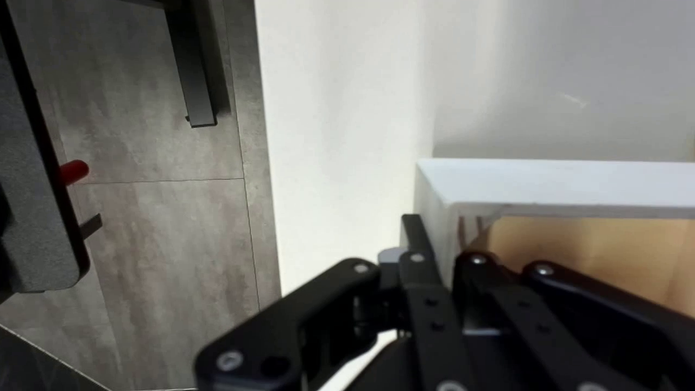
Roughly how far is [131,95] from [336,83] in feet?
3.37

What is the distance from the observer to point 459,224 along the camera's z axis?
13.4cm

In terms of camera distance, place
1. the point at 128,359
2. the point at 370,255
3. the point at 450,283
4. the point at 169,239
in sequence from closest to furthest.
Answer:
the point at 450,283 → the point at 370,255 → the point at 169,239 → the point at 128,359

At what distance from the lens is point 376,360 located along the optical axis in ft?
0.29

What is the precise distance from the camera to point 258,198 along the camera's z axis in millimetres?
1145

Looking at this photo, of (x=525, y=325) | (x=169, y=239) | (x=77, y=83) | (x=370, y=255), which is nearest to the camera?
(x=525, y=325)

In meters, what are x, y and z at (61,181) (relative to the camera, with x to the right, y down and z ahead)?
(-0.225, -0.012, 0.311)

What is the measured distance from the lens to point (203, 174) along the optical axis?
3.641 ft

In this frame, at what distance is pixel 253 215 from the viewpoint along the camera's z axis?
1163 millimetres

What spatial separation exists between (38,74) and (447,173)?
1.22 meters

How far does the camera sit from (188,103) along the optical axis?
3.171 feet

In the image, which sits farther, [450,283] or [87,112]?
[87,112]

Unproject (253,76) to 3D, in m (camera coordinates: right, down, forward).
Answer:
(-0.247, -0.308, 1.019)

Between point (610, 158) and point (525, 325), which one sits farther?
point (610, 158)

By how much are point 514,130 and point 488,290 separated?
4.67 inches

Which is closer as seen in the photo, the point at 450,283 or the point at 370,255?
the point at 450,283

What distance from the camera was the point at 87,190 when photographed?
3.680 feet

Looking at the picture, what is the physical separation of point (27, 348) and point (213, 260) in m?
0.74

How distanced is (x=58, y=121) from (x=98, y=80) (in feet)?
0.55

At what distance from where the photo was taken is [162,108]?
1.04 metres

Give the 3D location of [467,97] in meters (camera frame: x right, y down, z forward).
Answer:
(0.057, -0.048, 0.191)

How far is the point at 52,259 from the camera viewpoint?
32.3 cm

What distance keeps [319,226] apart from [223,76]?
917 mm
